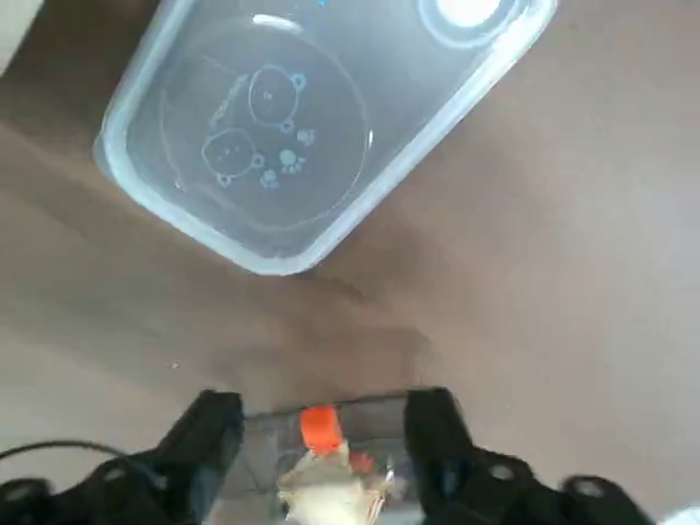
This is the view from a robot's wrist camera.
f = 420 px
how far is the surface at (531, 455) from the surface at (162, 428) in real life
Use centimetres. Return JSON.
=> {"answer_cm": 28.2}
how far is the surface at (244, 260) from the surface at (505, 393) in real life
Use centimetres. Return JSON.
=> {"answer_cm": 19.8}
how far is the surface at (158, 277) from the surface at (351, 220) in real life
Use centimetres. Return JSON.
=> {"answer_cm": 10.9}
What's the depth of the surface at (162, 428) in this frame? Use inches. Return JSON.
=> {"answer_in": 11.8}
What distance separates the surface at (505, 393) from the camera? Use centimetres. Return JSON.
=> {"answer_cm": 29.0}
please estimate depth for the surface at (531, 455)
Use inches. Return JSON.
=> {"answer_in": 13.2}
